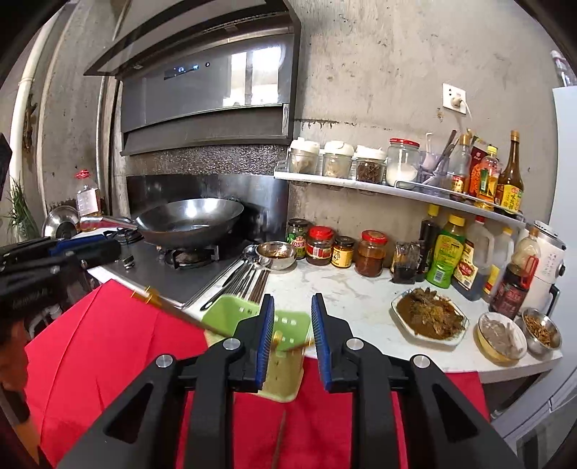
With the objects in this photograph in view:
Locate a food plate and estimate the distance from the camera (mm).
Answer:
(429, 318), 442 mm

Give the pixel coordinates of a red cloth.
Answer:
[108,343]

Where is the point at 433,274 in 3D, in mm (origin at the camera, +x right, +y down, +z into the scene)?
(470, 92, 625)

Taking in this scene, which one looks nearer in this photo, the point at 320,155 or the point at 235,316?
the point at 235,316

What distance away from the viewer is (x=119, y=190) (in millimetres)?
994

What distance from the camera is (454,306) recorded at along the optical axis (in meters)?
0.475

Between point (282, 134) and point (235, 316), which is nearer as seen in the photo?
point (235, 316)

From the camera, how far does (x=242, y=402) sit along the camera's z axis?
0.925ft

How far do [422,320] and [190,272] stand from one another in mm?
634

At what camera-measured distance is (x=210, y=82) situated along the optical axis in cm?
58.4

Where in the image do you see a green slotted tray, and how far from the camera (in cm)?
[231, 310], 33.1 cm

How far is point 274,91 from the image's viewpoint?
1.833 ft

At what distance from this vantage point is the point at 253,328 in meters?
0.091

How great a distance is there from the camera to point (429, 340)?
0.379 metres

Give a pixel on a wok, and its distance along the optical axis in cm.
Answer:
[188, 224], 74.6 cm

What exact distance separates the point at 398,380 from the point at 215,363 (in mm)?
64

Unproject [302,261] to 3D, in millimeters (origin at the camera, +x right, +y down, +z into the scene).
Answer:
(37, 51, 742)

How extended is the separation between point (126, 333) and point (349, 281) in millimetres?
612

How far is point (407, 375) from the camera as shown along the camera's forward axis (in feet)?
0.206

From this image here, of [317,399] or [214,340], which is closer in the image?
[214,340]

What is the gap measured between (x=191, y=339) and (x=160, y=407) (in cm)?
40.8
